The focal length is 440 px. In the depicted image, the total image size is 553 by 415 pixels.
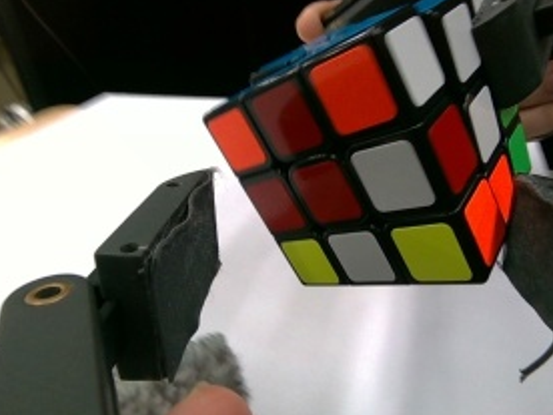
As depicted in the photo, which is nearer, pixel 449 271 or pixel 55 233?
pixel 449 271

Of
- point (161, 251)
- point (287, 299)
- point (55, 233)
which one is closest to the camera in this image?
point (161, 251)

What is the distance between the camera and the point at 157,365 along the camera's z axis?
0.252ft

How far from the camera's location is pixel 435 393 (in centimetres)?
17.6

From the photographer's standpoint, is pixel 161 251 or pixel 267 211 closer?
pixel 161 251

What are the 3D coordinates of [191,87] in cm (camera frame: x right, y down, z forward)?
(-25.3, -36.3, 133.1)

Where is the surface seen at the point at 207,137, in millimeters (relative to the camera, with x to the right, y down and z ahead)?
(-66, -69, 431)

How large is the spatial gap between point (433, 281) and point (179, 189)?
0.198 ft

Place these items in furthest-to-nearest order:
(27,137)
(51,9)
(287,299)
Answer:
(51,9), (27,137), (287,299)

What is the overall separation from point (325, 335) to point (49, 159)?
0.333 metres

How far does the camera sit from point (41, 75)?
138.3 cm

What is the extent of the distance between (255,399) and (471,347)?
99mm

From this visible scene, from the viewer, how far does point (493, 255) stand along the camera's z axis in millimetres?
89

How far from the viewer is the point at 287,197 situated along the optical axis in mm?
110

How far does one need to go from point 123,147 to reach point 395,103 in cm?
39.2

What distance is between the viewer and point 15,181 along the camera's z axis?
387 mm

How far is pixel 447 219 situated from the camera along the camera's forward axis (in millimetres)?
87

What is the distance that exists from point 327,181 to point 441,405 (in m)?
0.125

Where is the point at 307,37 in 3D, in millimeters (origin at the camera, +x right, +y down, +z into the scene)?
(14, -73, 183)

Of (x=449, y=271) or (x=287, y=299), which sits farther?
(x=287, y=299)

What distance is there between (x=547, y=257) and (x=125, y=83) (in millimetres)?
1461

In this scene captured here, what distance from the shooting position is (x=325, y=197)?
0.102 m

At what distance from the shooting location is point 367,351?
19.8 cm
